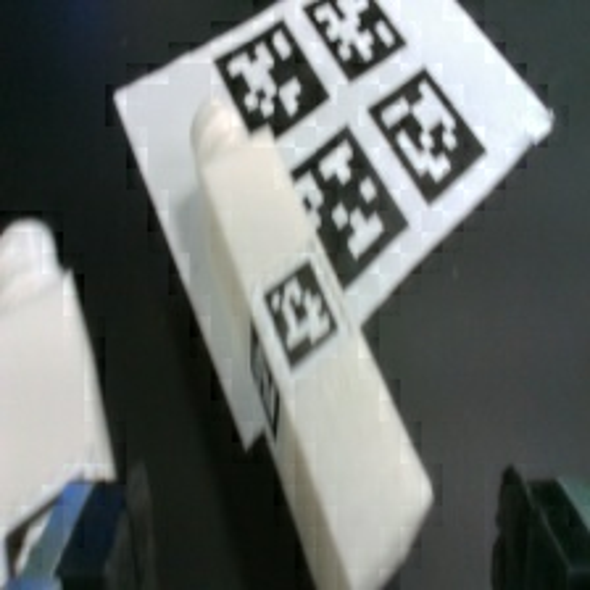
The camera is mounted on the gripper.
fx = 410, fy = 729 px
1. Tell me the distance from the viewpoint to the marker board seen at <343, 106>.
Approximately 229 mm.
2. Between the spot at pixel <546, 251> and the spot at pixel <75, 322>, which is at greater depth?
The spot at pixel <546, 251>.
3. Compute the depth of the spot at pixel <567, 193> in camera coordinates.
Approximately 222 mm.
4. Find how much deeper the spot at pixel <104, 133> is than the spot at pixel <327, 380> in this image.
Approximately 71 mm.
